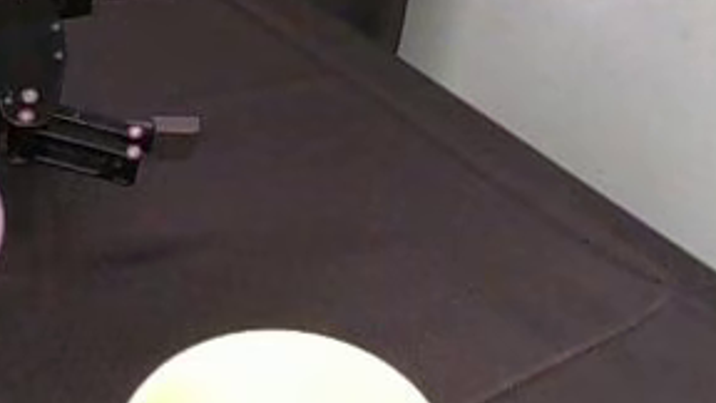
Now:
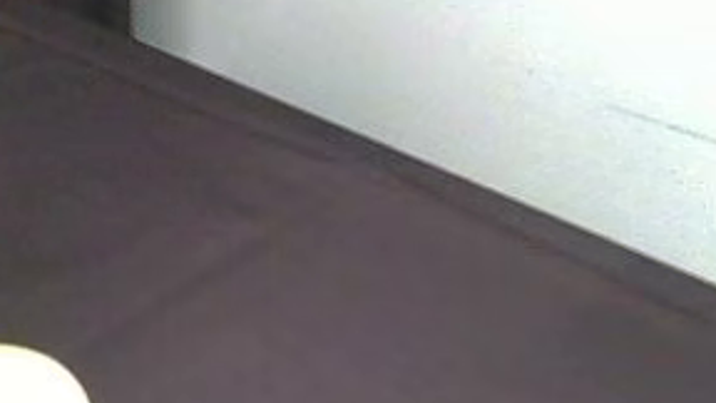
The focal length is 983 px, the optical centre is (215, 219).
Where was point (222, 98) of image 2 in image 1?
[515, 166]
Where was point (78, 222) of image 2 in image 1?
[346, 303]
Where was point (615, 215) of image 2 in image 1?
out of view
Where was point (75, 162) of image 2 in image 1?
[346, 221]
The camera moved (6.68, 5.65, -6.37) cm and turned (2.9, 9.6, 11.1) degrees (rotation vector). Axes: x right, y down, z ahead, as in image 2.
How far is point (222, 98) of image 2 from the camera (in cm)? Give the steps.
In image 1: (515, 166)
Lens distortion: small
With the camera's turn undone = (515, 166) rotated by (-2.9, -9.6, -11.1) degrees = (332, 178)
Shift in x = 332 - 222 = 110 px
Pixels from centre = 332 - 215 = 117 px
Depth = (focal length * move right - pixels from centre * move ahead) / shift = (983 * 6.68 - 117 * (-6.37)) / 110 = (6566.44 - (-745.29)) / 110 = 7311.73 / 110 = 66.5 cm
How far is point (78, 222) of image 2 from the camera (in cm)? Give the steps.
In image 1: (346, 303)
Lens distortion: small
With the camera's turn undone = (346, 303) rotated by (-2.9, -9.6, -11.1) degrees = (200, 341)
Shift in x = 200 - 78 = 122 px
Pixels from centre = 200 - 215 = -15 px
Depth = (focal length * move right - pixels from centre * move ahead) / shift = (983 * 6.68 - (-15) * (-6.37)) / 122 = (6566.44 - 95.55) / 122 = 6470.89 / 122 = 53.0 cm
